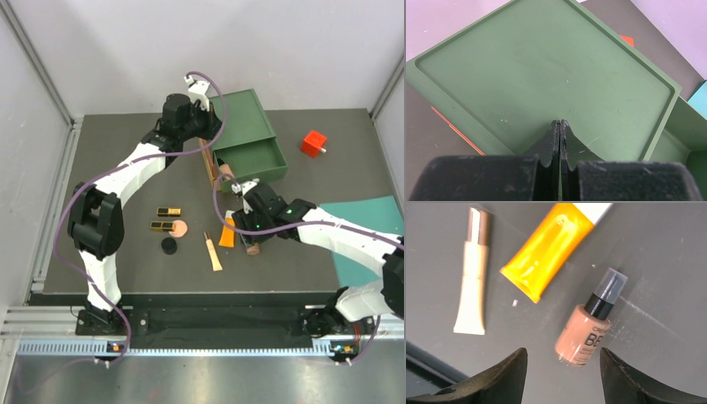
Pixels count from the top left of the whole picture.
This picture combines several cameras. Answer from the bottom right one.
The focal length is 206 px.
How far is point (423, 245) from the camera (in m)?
0.21
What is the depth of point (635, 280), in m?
0.20
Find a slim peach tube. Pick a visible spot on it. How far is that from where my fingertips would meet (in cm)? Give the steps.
Where the fingertips would meet: at (563, 351), depth ≈ 14.9 cm
Slim peach tube: at (471, 275), depth ≈ 19.9 cm
Ahead = object depth - fingertip depth = 19.9 - 14.9 = 5.0 cm
Right of the fingertips ≈ -9.1 cm
Down from the fingertips ≈ -6.8 cm
Straight-line distance = sqrt(ahead^2 + right^2 + down^2) = sqrt(5.0^2 + (-9.1)^2 + (-6.8)^2) = 12.4 cm
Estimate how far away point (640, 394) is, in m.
0.07
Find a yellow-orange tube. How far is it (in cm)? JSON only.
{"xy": [550, 246], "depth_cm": 18.0}
